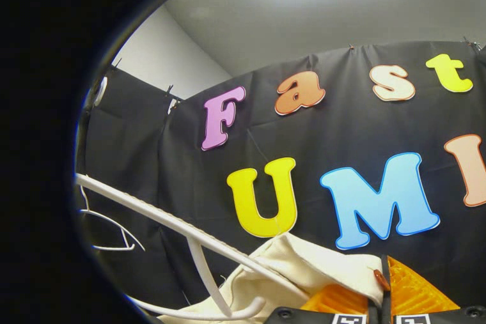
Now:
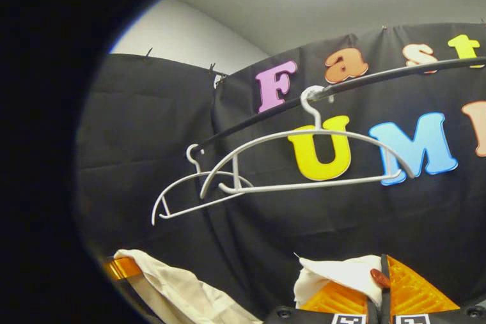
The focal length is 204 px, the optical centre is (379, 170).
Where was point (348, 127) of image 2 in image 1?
[295, 173]
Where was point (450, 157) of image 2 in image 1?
[429, 212]
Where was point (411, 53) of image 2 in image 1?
[380, 76]
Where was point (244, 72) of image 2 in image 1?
[197, 98]
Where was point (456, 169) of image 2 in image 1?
[438, 228]
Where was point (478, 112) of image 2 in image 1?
[464, 149]
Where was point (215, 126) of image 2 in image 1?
[160, 158]
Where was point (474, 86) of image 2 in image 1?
[458, 117]
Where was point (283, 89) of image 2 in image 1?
[228, 120]
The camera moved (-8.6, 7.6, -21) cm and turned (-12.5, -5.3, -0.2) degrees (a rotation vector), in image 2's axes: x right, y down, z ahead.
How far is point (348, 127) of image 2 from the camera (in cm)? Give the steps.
In image 1: (295, 173)
Lens distortion: too large to triangulate
Depth by eye: about 83.7 cm
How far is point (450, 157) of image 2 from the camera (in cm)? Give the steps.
In image 1: (429, 212)
Lens distortion: too large to triangulate
Depth by eye: about 85.6 cm
